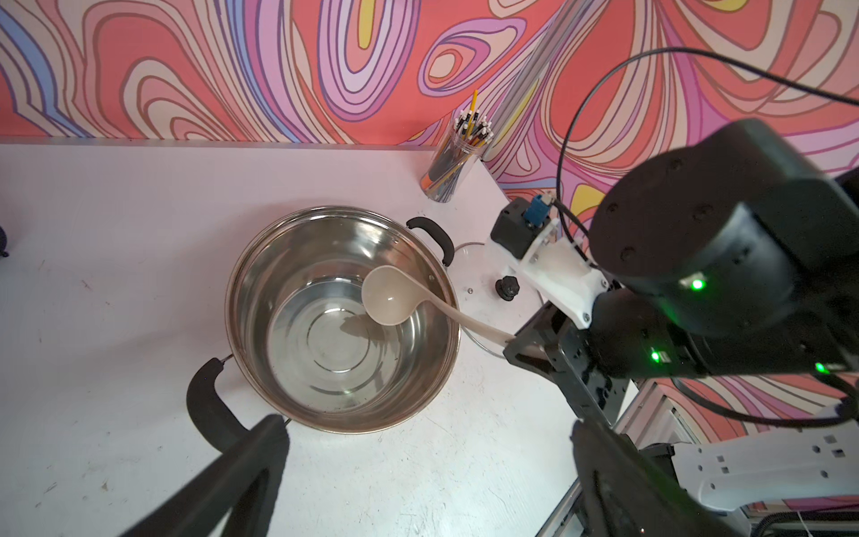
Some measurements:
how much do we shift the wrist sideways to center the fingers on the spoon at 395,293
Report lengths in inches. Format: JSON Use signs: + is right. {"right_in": -2}
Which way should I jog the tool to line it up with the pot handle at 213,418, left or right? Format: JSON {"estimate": "left"}
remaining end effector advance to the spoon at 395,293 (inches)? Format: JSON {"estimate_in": 13}
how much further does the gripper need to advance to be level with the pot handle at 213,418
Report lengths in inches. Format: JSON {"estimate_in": 4}
